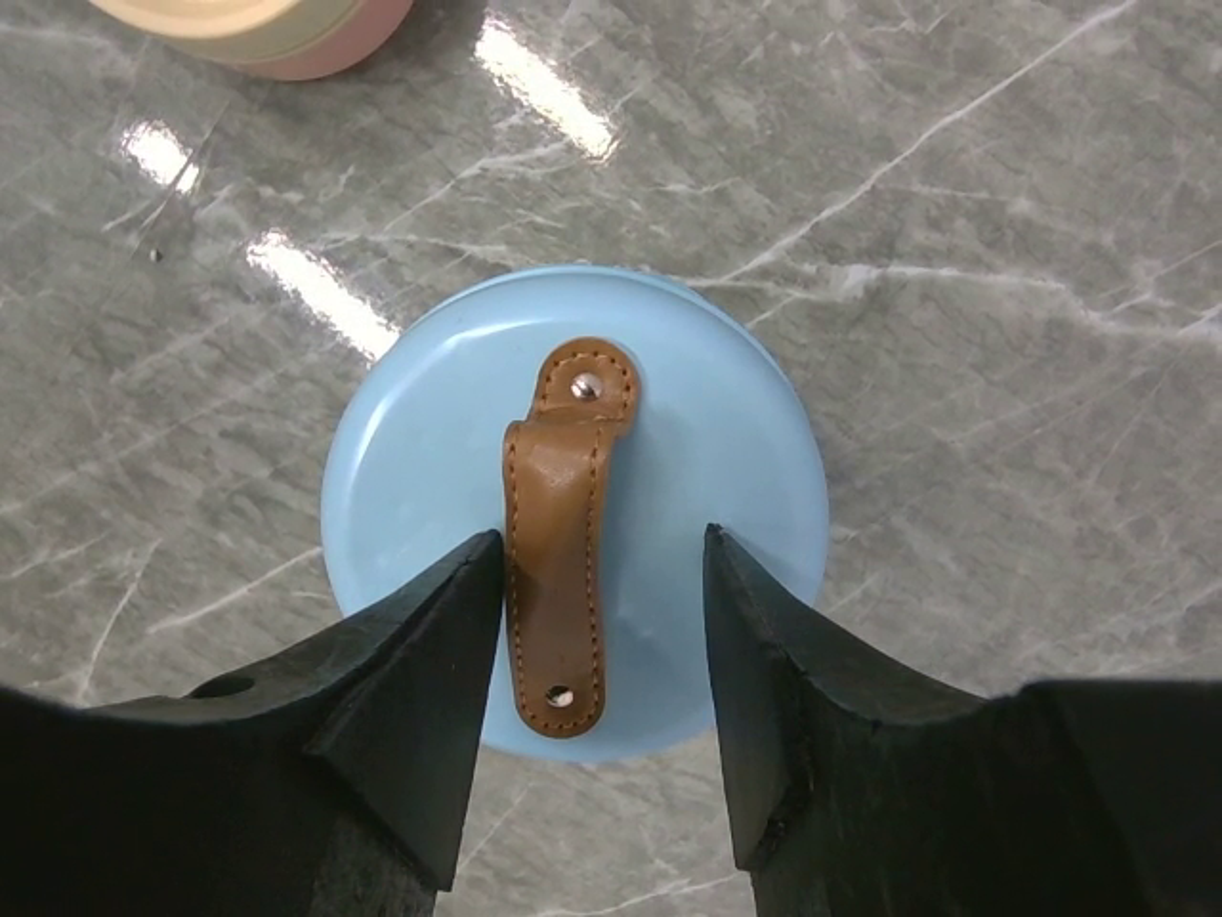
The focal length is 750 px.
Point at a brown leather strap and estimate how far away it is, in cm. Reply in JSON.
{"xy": [558, 449], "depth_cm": 12.9}
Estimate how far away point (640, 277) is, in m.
0.149
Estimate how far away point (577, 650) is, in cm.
14.4
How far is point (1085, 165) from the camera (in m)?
0.276
